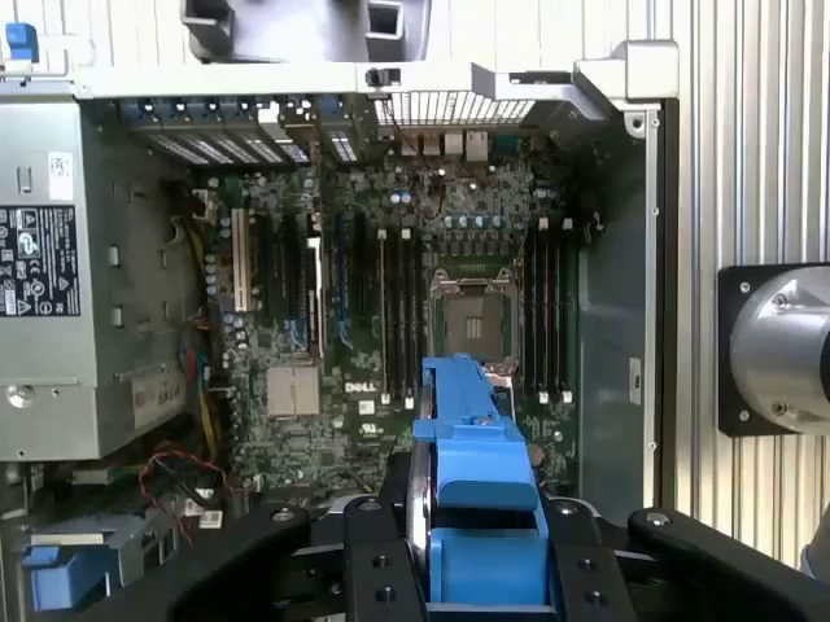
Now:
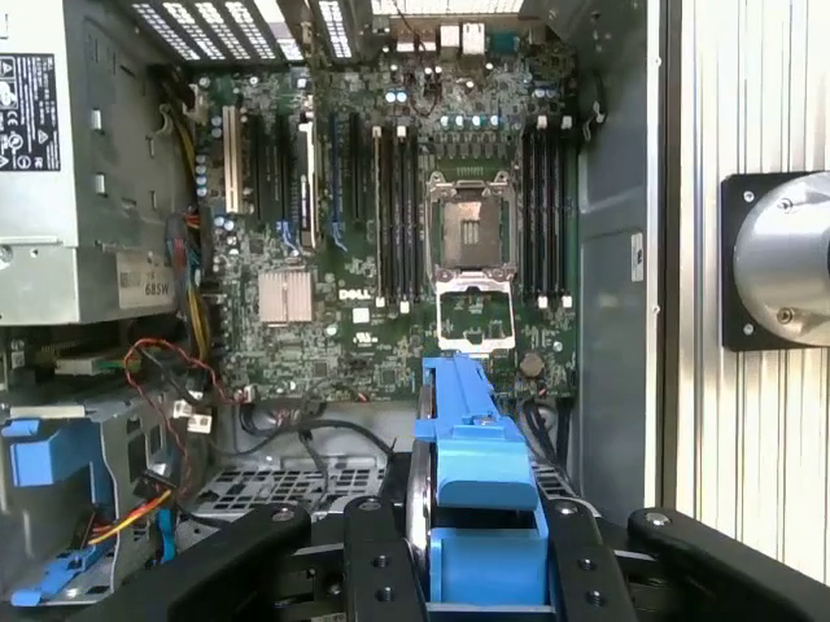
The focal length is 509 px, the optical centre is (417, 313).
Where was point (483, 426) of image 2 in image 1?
on the gripper
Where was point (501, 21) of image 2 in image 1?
[503, 129]
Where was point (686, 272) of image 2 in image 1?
[684, 360]
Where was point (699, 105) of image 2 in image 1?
[697, 199]
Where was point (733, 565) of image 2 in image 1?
on the gripper
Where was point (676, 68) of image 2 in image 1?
[673, 215]
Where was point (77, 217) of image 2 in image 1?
[95, 358]
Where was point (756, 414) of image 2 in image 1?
[752, 496]
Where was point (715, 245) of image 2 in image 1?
[712, 333]
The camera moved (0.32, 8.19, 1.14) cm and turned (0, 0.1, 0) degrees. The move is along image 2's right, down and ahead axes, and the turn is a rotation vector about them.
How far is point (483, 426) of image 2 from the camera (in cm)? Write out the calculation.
Match in image 1: it moves with the camera, so can't triangulate
Depth by eye ≈ 10.8 cm
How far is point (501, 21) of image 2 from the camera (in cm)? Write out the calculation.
Match in image 1: (503, 129)
Lens distortion: small
Corrected for the turn = (503, 129) rotated by (0, -0.1, 0) degrees = (502, 129)
Shift in y = 129 − 21 = 108 px
Pixels from centre = 129 − 313 = -184 px
Depth = (focal length × move down − pixels from centre × move ahead) ÷ shift = (509 × 8.19 − (-184) × 1.14) ÷ 108 = (4168.71 − (-209.76)) ÷ 108 = 4378.47 ÷ 108 = 40.5 cm
